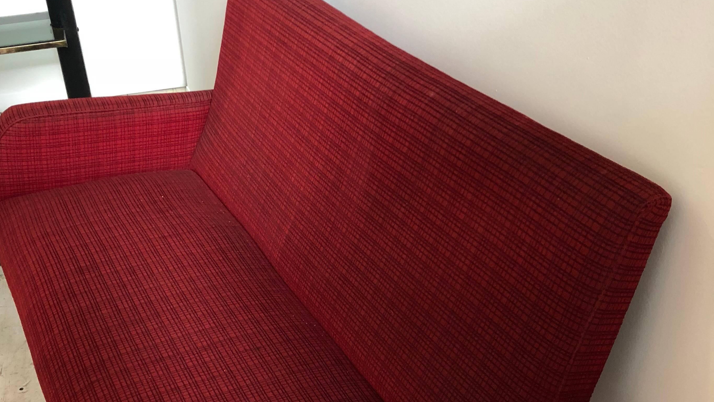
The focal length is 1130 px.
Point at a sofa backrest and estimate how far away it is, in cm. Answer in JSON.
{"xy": [420, 216], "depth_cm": 211.3}
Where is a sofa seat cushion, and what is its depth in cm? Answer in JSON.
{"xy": [175, 366], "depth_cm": 225.0}
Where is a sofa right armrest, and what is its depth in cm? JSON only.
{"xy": [88, 141], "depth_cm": 287.8}
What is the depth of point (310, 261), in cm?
241.3
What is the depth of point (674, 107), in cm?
182.3
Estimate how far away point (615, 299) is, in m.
1.82
